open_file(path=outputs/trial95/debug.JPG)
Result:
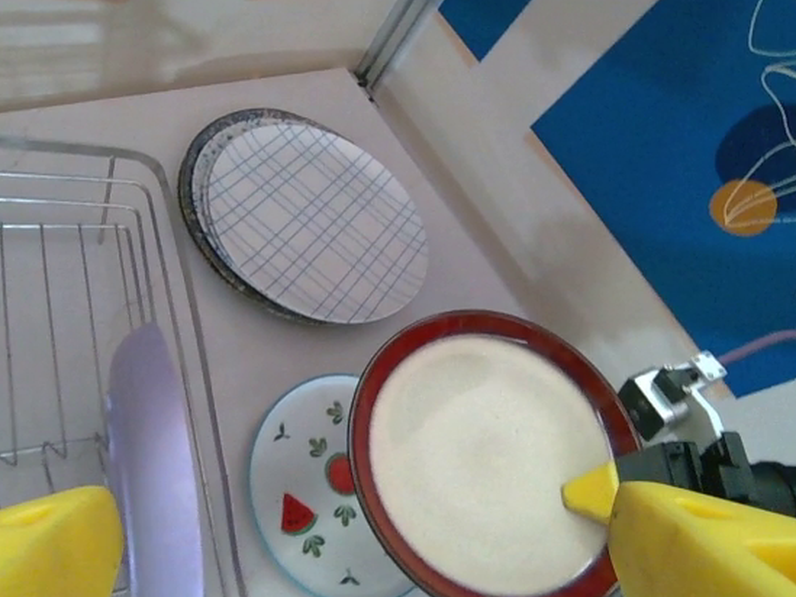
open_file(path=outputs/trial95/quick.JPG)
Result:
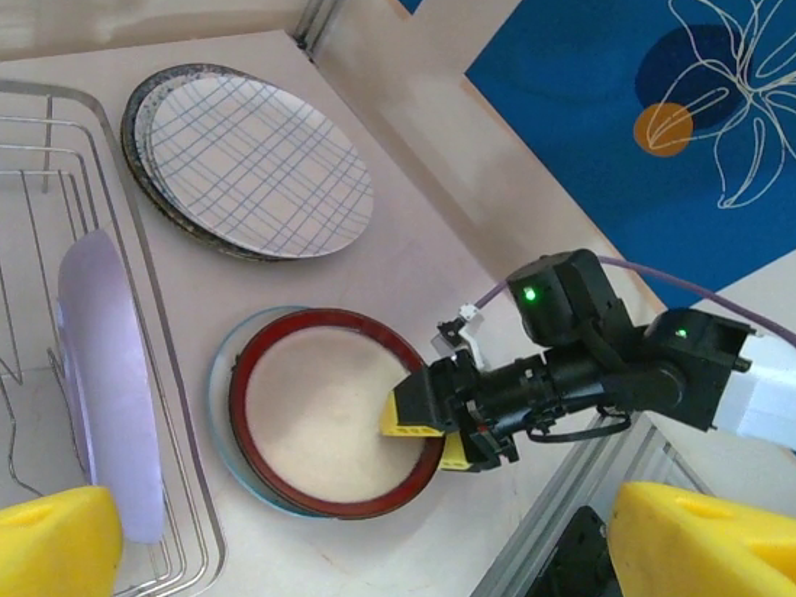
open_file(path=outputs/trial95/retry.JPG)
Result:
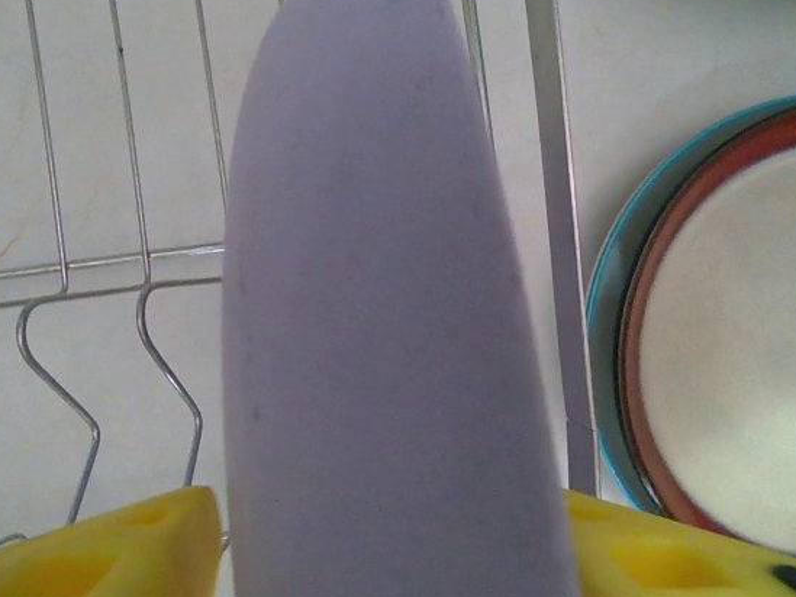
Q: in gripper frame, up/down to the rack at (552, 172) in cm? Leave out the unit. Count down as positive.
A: -1.8
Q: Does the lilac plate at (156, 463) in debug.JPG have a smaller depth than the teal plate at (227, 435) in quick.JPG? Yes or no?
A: yes
